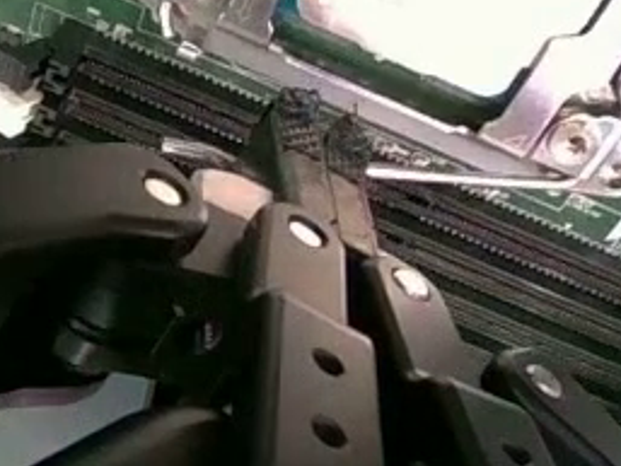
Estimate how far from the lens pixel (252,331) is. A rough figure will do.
10 centimetres

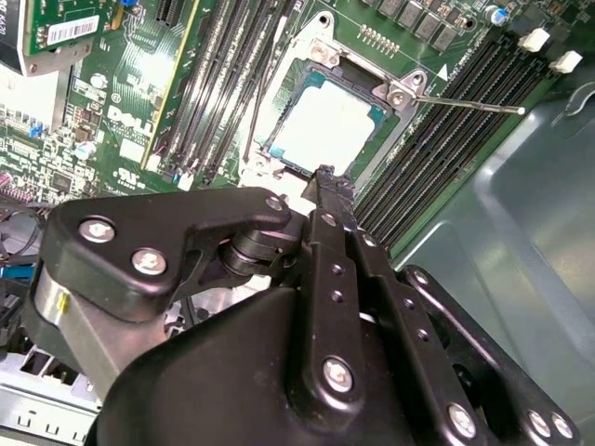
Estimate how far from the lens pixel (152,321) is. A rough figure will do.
7 centimetres

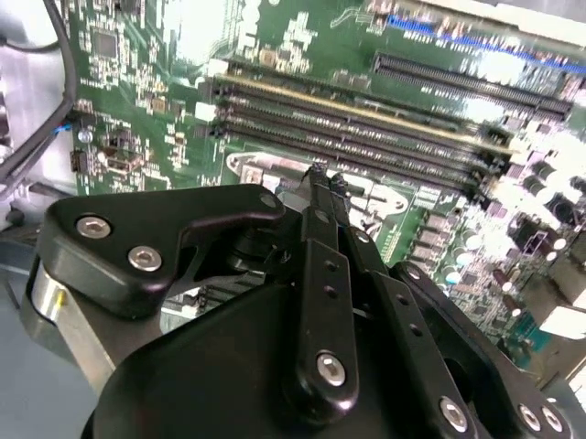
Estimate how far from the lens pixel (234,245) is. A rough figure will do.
11 centimetres

